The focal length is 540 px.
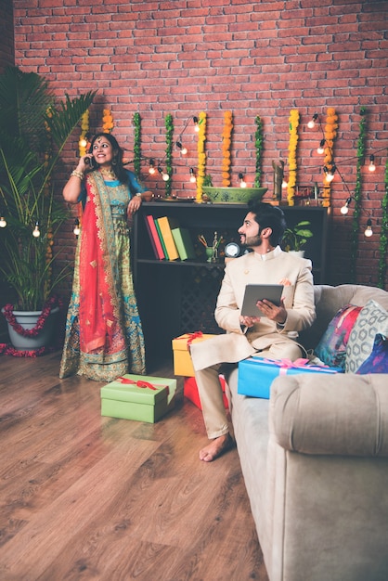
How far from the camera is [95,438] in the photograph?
2.80 metres

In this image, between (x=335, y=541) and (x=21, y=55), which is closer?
(x=335, y=541)

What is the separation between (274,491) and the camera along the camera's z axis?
149 centimetres

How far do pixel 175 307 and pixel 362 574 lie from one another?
3327mm

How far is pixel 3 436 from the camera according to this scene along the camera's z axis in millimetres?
2795

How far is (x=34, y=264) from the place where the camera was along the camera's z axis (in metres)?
4.54

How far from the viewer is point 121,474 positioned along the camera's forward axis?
2414 millimetres

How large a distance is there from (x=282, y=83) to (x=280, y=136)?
1.36 feet

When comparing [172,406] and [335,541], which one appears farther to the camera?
[172,406]

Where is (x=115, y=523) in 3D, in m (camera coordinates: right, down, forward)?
(-0.29, 0.87, 2.01)

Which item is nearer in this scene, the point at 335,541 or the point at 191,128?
the point at 335,541

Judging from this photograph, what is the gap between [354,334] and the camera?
7.41 feet

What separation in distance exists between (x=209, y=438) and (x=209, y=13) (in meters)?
3.42

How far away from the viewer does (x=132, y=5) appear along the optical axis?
4.52 metres

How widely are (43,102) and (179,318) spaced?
2.21 meters

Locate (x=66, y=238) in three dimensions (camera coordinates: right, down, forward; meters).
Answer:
(-1.16, -0.48, 4.91)

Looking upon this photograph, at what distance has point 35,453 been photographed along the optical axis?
8.55 ft

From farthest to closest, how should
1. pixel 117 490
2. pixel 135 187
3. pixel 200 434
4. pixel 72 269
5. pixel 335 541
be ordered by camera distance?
pixel 72 269, pixel 135 187, pixel 200 434, pixel 117 490, pixel 335 541

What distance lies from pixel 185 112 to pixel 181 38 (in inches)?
23.5

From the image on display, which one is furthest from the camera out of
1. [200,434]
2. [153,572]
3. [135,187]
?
[135,187]

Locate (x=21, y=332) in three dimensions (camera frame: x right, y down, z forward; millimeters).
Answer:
(-1412, 346, 4430)

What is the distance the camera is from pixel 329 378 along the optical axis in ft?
4.81

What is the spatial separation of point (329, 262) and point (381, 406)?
3078 millimetres
